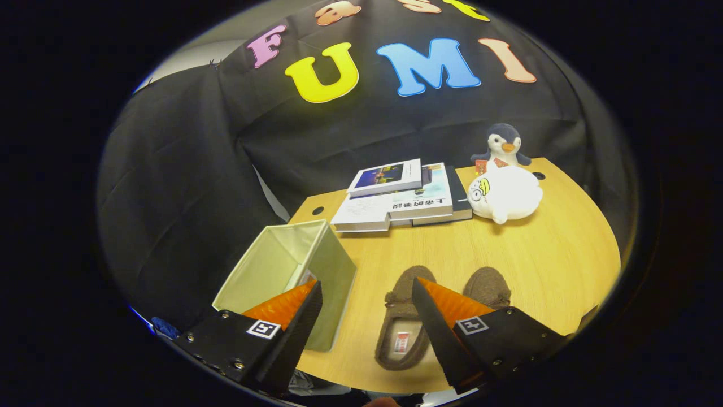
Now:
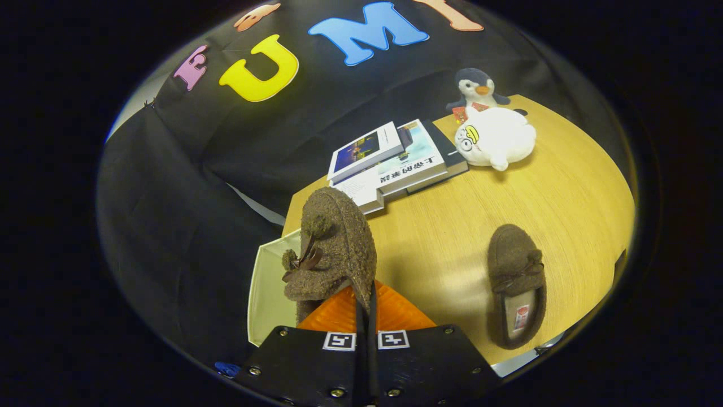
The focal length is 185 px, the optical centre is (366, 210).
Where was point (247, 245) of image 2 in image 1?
[246, 226]
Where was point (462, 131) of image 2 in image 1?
[476, 182]
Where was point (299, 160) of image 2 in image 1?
[325, 168]
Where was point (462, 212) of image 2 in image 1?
[453, 251]
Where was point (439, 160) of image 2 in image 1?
[448, 203]
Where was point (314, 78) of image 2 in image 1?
[367, 97]
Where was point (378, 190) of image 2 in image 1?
[388, 214]
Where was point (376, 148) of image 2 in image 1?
[398, 178]
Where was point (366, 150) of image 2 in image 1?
[389, 177]
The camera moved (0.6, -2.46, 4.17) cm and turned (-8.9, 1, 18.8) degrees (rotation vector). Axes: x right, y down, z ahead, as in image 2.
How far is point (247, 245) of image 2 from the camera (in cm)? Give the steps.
Match in image 1: (246, 226)
Lens distortion: too large to triangulate
Depth ≈ 80.9 cm
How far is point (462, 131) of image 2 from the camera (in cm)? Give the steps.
Match in image 1: (476, 182)
Lens distortion: too large to triangulate
Depth ≈ 34.1 cm
